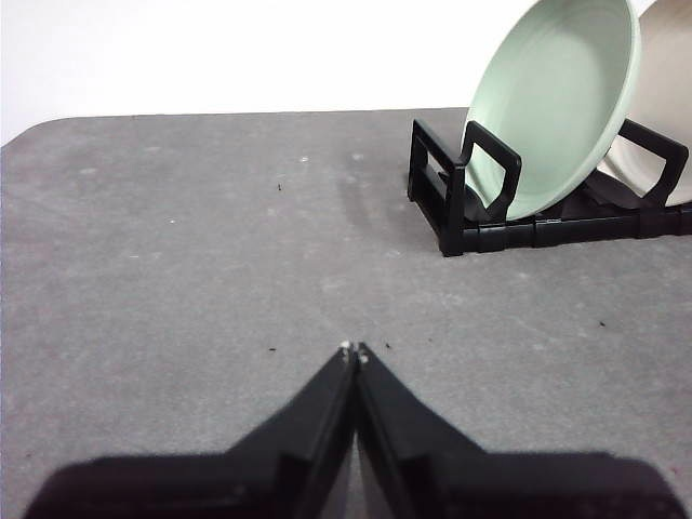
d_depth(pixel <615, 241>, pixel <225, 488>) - 14 inches
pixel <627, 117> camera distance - 19 inches
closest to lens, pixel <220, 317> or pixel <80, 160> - pixel <220, 317>
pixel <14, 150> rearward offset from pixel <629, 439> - 13 inches
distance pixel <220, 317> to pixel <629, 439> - 10 inches
